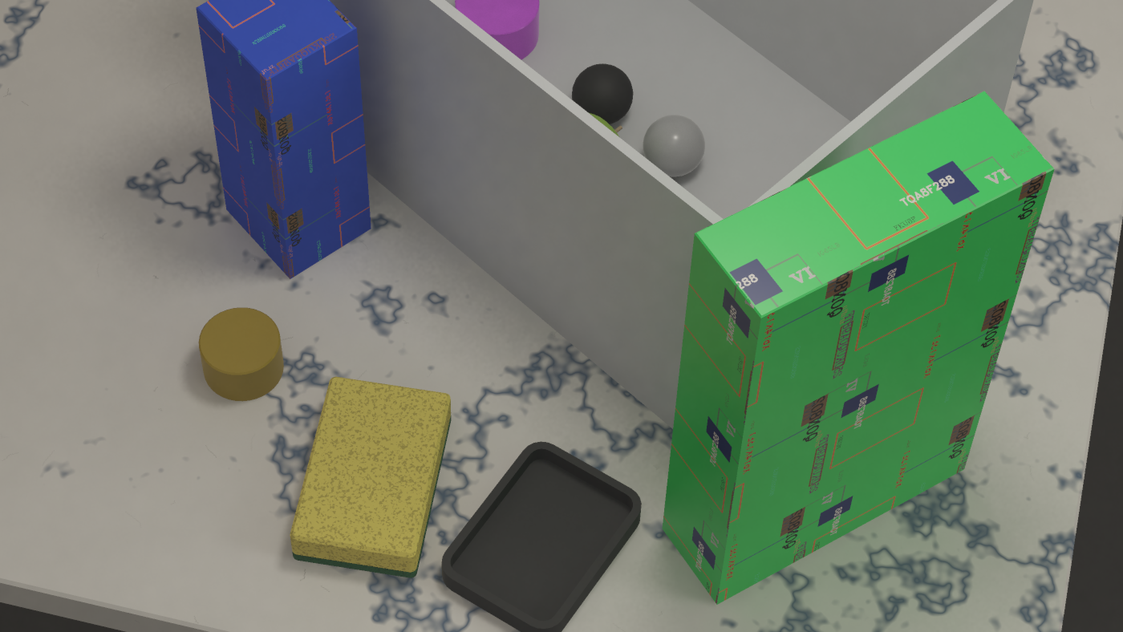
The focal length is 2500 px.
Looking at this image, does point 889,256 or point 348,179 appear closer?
point 889,256

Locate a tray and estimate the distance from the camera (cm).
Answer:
[541,540], 145.9 cm

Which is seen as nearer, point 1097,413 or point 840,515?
point 840,515

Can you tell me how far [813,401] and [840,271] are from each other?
11.1 centimetres

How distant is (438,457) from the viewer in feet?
4.818

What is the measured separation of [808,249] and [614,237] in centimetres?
21.4

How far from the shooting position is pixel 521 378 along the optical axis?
1.526m

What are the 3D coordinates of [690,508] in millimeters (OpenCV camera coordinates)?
(72, 108, 1408)

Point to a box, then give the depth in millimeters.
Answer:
[846,342], 1270 millimeters

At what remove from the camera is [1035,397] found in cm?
152.5

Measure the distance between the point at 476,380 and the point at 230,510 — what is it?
6.69 inches

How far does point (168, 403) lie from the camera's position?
151.0 centimetres

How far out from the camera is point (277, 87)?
141.3 centimetres

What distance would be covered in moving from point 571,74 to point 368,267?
0.202 meters

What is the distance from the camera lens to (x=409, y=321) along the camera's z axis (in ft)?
5.077

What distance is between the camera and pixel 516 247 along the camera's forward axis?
4.973 ft

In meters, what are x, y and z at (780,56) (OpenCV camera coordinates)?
(0.145, -0.172, 1.655)

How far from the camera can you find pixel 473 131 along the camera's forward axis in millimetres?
1463

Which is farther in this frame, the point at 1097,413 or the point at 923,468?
the point at 1097,413
